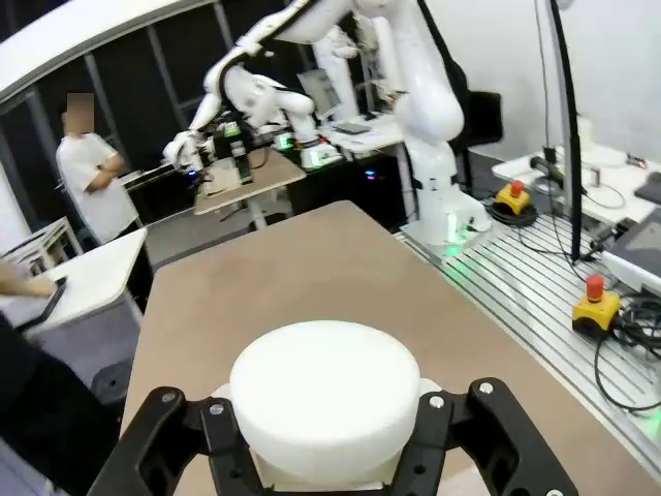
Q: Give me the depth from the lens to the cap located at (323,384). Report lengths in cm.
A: 9.5
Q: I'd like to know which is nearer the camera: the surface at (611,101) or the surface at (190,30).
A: surface at (611,101)
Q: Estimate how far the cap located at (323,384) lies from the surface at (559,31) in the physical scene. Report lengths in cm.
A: 70.7
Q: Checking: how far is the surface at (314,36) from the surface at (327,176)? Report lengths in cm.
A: 160.5
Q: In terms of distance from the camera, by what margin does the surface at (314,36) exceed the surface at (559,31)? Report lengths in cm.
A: 27.1
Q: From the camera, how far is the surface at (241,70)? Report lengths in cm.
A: 78.4
